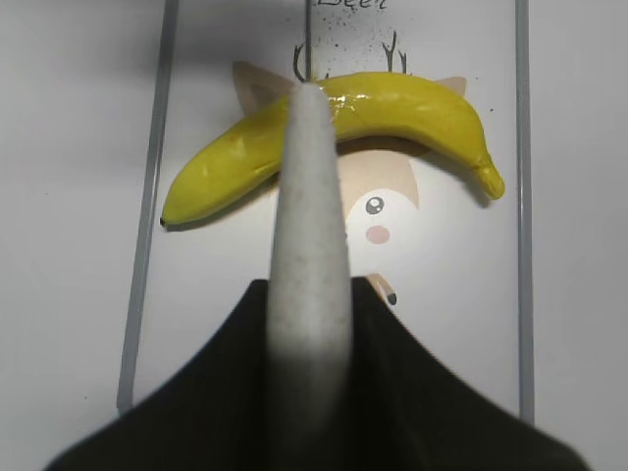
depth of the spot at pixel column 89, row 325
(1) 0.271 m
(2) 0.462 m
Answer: (1)
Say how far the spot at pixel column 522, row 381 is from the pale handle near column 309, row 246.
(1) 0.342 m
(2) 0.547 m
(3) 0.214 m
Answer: (3)
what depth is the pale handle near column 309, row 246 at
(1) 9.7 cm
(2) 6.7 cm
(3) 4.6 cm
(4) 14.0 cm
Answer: (1)
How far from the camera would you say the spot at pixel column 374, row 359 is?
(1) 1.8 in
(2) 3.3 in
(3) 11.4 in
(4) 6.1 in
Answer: (2)
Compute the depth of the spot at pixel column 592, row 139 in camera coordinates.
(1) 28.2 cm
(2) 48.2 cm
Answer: (1)
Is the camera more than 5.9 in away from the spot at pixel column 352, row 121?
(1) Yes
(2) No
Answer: (1)
